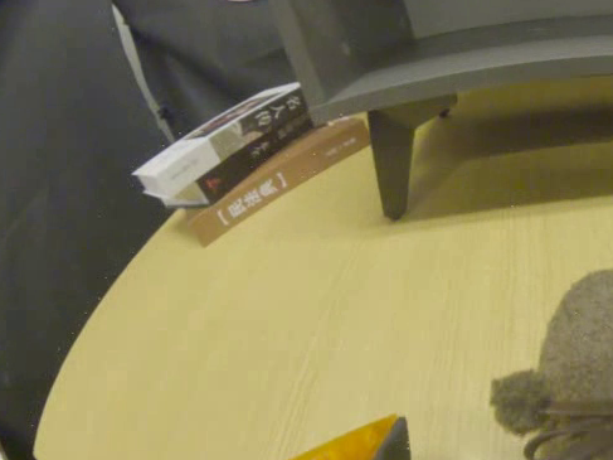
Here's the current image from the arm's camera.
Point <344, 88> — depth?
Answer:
0.319 metres from the camera.
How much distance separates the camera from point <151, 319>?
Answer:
Around 0.421 metres.
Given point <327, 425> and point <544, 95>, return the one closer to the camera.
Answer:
Point <327, 425> is closer.
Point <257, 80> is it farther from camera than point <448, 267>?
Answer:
yes
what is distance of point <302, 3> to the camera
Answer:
Maybe 0.267 metres.
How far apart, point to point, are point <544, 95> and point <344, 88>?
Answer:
Straight line: 0.363 metres.
